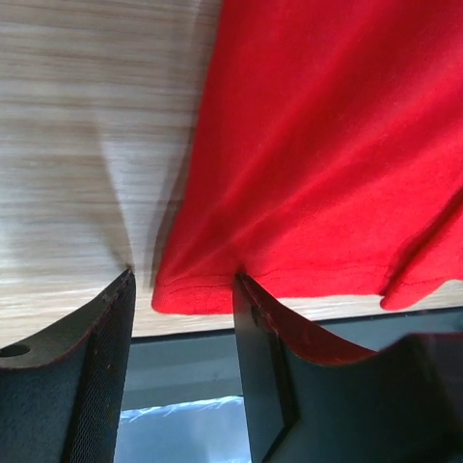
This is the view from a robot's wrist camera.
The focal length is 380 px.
- What is the depth gap between the gripper fingertips and the red cloth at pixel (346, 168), along the approach direction only?
- Around 0.7 cm to go.
- Need the left-right offset of the red cloth wrt the fingertips.
- About 5.0 cm right, I think.
